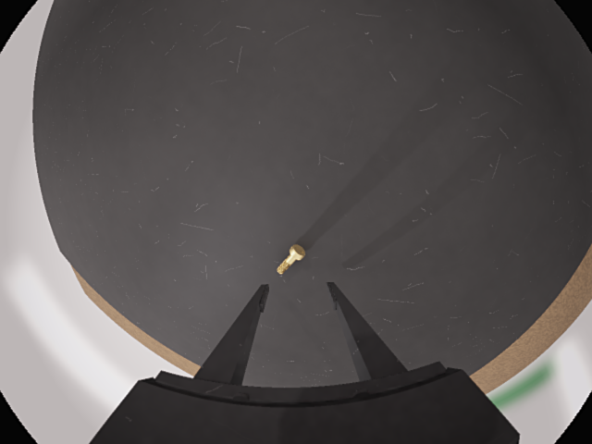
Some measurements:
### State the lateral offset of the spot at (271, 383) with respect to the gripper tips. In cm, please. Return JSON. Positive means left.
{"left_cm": 4.6}

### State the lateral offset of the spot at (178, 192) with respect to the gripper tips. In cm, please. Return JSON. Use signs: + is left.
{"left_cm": 10.2}

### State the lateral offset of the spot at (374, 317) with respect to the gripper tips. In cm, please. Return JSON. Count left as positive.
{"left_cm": -7.3}

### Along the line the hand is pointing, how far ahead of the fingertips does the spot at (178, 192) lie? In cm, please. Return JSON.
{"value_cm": 1.6}

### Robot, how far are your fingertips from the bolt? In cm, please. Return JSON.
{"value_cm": 2.7}

